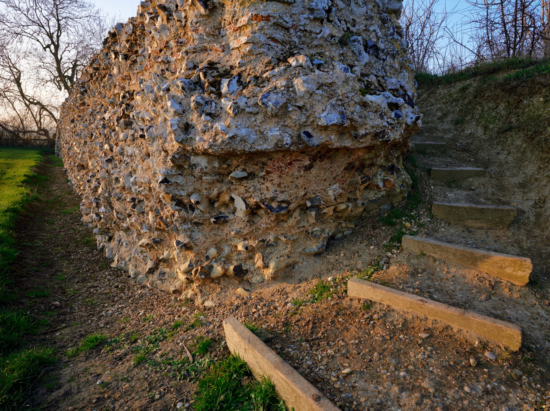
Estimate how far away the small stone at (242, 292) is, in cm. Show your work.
Edge pixels: (236, 289), (249, 294)
Real size: about 16.0 cm
Size in the image = sqrt((249 - 236)^2 + (294 - 289)^2) = 14 px
Focal length: about 280 px
Distance from the camera = focal length * real size / size in the image = 280 * 16.0 / 14 = 320.0 cm
